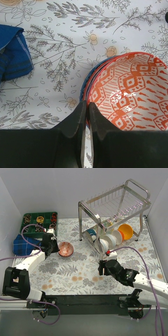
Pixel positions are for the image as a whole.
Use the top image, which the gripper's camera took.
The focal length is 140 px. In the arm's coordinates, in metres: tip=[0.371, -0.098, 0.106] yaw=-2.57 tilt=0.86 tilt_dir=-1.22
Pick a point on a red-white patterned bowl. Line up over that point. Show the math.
Red-white patterned bowl: at (132, 93)
Spot straight below the gripper: (87, 104)
Gap right in the image ≈ 0.073 m
Gap up in the image ≈ 0.006 m
Image right, in the arm's axes = (cos(yaw), sin(yaw)) = (cos(-2.57), sin(-2.57)) = (-0.841, -0.541)
Image up, in the arm's axes = (-sin(yaw), cos(yaw)) = (0.541, -0.841)
Move = gap right · image right + gap up · image up = 0.073 · (-0.841, -0.541) + 0.006 · (0.541, -0.841) = (-0.058, -0.045) m
New position = tip + move = (0.371, -0.098) + (-0.058, -0.045) = (0.313, -0.143) m
Distance to move = √((-0.058)² + (-0.045)²) = 0.073 m
Lined up before moving (within 0.02 m)? 0.073 ≥ 0.02, so no
